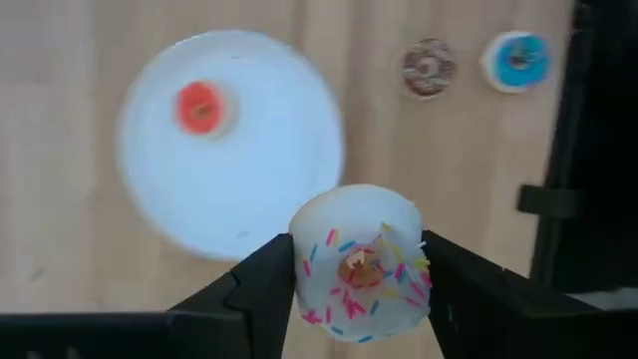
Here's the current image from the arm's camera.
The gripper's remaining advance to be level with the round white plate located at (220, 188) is 18.3 cm.
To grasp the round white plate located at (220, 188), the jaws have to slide left.
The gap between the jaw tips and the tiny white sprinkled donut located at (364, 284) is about 2.2 cm.
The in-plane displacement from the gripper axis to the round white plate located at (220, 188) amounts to 10.5 cm left and 5.3 cm down.
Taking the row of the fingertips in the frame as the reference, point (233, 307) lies below it.
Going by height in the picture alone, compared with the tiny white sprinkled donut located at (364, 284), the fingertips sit higher.
